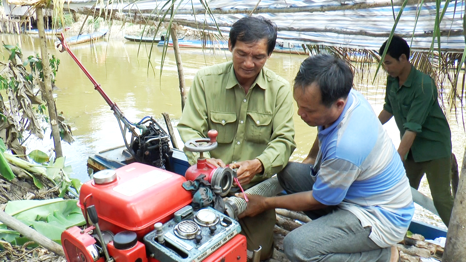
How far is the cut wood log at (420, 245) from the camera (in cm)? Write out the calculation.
Edge pixels: (403, 239), (436, 250)
Actual size ≈ 23.6 cm
Size in the image = √((436 - 403)² + (250 - 239)²) = 35 px
Focal length ≈ 360 px
Distance = focal length · actual size / size in the image = 360 · 23.6 / 35 = 242.7 cm
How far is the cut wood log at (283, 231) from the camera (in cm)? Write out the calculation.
Edge pixels: (274, 226), (289, 232)
Actual size ≈ 12.2 cm
Size in the image = √((289 - 274)² + (232 - 226)²) = 16 px
Distance = focal length · actual size / size in the image = 360 · 12.2 / 16 = 274.5 cm
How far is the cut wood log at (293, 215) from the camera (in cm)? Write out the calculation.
Edge pixels: (275, 209), (311, 220)
Actual size ≈ 30.2 cm
Size in the image = √((311 - 275)² + (220 - 209)²) = 38 px
Distance = focal length · actual size / size in the image = 360 · 30.2 / 38 = 286.1 cm
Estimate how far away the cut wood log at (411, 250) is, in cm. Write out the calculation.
Edge pixels: (395, 246), (430, 254)
Actual size ≈ 24.0 cm
Size in the image = √((430 - 395)² + (254 - 246)²) = 36 px
Distance = focal length · actual size / size in the image = 360 · 24.0 / 36 = 240.0 cm
